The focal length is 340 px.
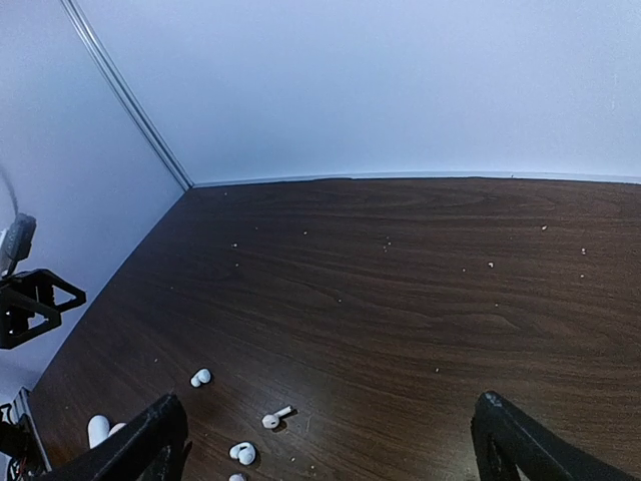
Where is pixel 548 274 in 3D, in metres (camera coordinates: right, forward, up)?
(0.238, 0.308, -0.038)

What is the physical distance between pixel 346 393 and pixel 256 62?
51.8 cm

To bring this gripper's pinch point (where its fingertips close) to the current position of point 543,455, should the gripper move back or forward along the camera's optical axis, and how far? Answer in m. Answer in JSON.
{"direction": "back", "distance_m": 0.038}

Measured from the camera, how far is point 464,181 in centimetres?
46.6

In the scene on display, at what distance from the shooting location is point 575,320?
0.855 ft

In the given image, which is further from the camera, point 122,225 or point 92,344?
point 122,225

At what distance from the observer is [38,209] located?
0.585 metres

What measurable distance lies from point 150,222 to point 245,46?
0.561 meters

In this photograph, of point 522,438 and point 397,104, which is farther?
point 397,104

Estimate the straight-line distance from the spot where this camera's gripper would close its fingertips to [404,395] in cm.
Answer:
22.7

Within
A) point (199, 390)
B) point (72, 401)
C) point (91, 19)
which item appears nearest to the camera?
point (199, 390)

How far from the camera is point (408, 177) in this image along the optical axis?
52.5 centimetres

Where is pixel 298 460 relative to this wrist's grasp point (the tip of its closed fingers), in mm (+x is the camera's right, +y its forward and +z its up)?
(-27, 183, -156)

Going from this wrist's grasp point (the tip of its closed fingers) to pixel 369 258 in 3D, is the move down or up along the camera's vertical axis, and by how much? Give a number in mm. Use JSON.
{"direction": "up", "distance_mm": 29}

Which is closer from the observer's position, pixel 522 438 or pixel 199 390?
pixel 522 438

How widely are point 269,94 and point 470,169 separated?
0.363 m

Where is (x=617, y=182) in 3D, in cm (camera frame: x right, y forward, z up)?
(39.9, 34.1, 7.6)

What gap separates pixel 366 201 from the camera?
0.522 metres

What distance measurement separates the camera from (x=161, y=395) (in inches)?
15.47

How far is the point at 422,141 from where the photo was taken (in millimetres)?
495

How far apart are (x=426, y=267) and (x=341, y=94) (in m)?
0.298

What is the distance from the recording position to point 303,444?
286 mm

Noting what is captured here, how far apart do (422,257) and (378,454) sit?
232mm

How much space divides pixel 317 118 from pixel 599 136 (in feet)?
1.453

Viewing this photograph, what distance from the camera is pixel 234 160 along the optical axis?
0.745 meters

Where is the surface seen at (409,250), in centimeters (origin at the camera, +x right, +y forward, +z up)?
(10.5, 41.6, -1.5)

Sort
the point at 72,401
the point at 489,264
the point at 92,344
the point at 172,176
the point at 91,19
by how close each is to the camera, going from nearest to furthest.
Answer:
the point at 489,264, the point at 72,401, the point at 92,344, the point at 91,19, the point at 172,176
